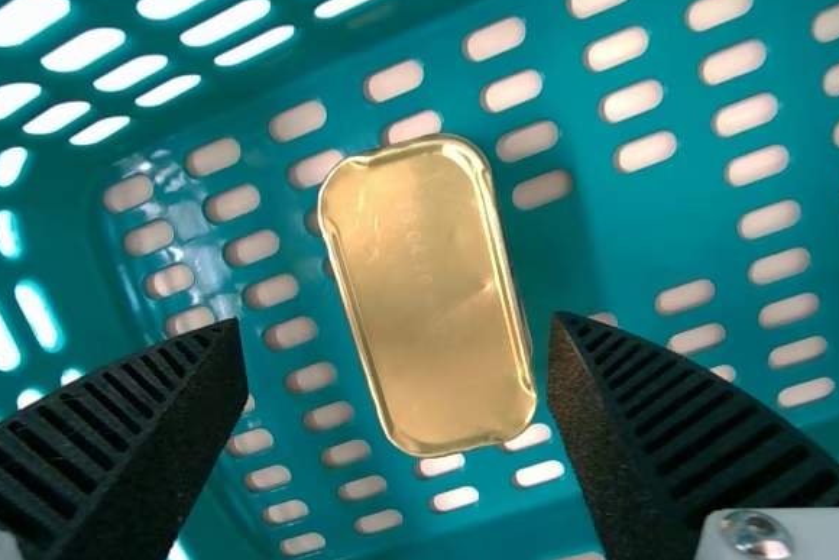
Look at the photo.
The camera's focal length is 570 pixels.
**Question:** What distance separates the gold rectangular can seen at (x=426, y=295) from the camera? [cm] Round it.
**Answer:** Close to 17 centimetres.

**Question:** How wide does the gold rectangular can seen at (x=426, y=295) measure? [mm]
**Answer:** I'd put it at 51 millimetres.

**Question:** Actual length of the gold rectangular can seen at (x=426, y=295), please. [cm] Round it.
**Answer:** It measures roughly 9 centimetres.

